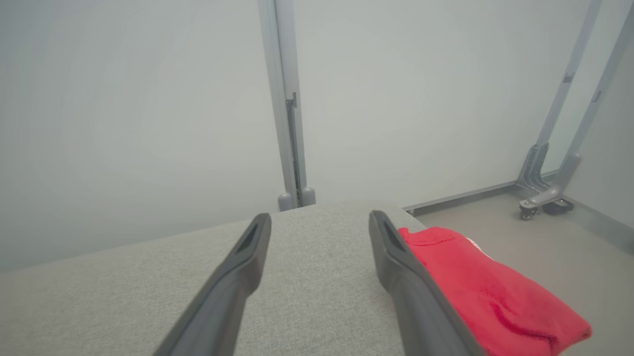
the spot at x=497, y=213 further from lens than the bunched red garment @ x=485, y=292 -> Yes
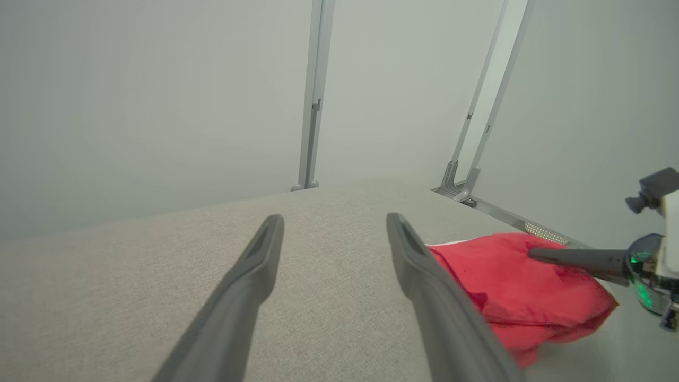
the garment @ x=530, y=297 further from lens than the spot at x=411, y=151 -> No
